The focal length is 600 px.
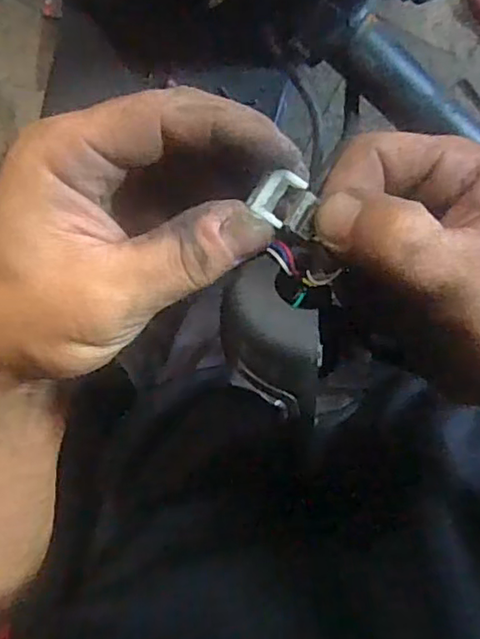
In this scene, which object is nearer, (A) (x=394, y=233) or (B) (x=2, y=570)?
(A) (x=394, y=233)

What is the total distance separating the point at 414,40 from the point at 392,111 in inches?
39.54

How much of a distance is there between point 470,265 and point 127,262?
0.100 metres

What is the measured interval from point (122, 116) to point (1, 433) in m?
0.131

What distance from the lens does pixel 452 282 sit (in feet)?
0.549

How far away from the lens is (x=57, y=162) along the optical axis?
0.576 feet

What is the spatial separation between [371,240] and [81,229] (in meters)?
0.087

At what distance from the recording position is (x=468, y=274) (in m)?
0.167

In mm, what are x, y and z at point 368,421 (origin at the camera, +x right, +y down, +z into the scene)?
(59, 46, 280)

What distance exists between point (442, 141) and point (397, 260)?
57mm

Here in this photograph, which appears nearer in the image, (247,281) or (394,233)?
(394,233)

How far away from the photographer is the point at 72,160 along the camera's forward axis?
0.175 meters

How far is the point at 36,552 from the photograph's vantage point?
11.77 inches

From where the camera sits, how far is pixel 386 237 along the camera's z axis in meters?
0.167

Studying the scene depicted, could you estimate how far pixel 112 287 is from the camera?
0.179 m

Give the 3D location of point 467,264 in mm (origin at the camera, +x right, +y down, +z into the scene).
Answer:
(64, -16, 167)

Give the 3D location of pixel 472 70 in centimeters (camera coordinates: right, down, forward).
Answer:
(42.7, -45.9, 107.0)

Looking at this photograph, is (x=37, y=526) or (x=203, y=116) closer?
(x=203, y=116)

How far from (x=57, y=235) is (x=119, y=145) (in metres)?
0.033

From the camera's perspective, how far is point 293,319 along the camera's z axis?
0.601 feet

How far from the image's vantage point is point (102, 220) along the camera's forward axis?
187 mm

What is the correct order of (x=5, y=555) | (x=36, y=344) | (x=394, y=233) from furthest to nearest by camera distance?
(x=5, y=555) → (x=36, y=344) → (x=394, y=233)

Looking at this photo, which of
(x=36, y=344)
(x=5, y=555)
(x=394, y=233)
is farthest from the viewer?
(x=5, y=555)
